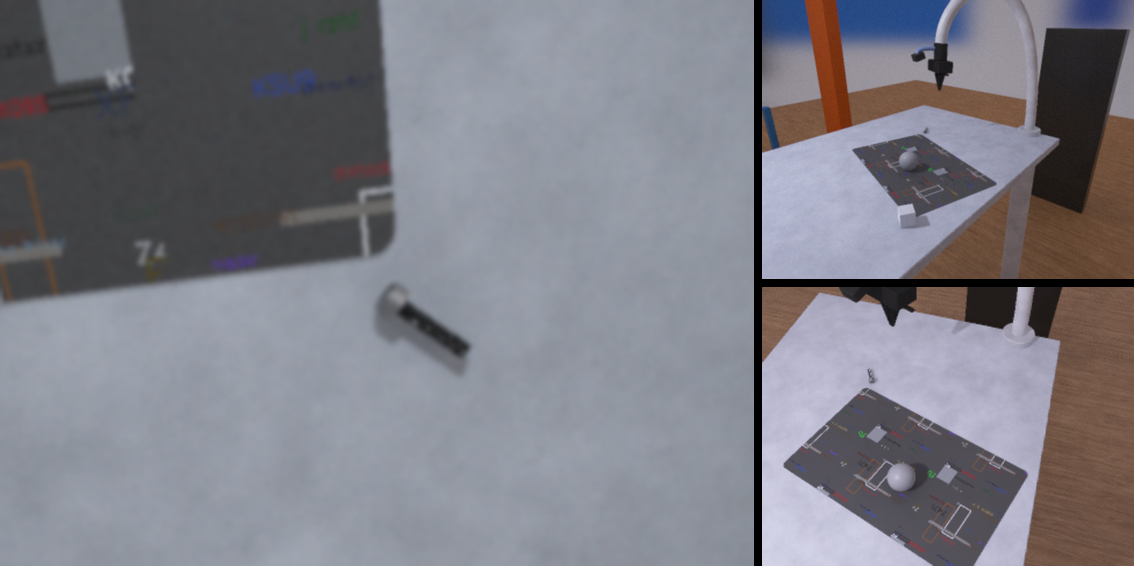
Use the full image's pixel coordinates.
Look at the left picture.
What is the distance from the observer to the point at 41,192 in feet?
0.891

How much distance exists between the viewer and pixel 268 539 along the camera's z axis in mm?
300

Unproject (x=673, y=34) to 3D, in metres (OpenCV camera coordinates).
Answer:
(0.110, -0.090, 0.304)

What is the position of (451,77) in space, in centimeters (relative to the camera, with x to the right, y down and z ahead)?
(2.5, -7.7, 29.3)

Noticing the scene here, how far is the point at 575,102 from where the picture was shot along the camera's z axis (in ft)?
0.987

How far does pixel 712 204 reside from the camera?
1.027 feet

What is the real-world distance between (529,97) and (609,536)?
206 mm

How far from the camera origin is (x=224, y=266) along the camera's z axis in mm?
285

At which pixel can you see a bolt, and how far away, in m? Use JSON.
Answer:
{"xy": [417, 319], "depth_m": 0.289}

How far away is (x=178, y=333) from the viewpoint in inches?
11.25

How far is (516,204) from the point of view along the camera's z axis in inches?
11.87

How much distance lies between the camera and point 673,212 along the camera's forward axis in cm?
31.1
